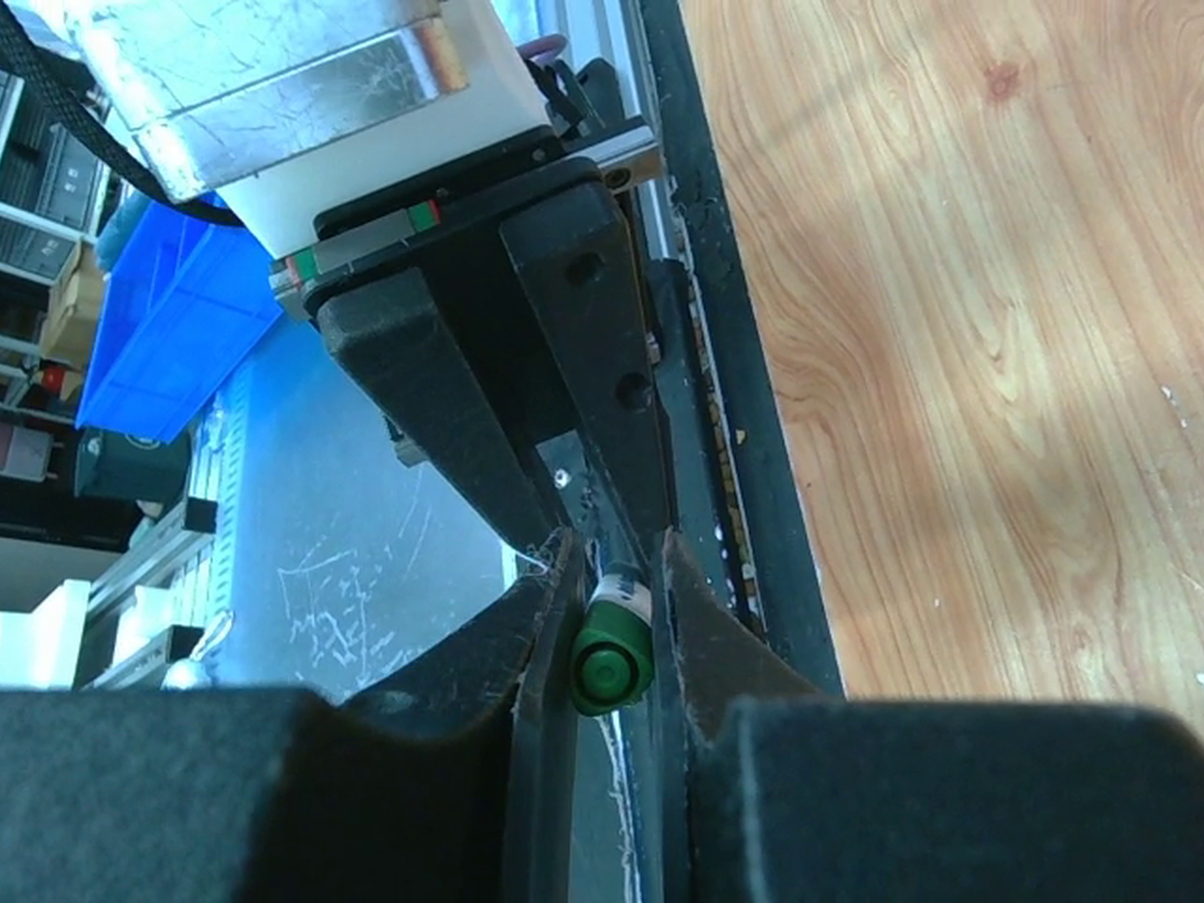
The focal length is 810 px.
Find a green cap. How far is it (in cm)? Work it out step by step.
Position in the image: (612, 653)
Edge pixels: (613, 602), (613, 710)
Apparent span = 710 − 602 = 108 px
Real span ≈ 1.5 cm
Depth = focal length × real span ÷ apparent span = 810 × 1.5 ÷ 108 = 11.2 cm
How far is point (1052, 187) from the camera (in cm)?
25.4
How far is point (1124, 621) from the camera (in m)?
0.211
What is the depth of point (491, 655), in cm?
8.8
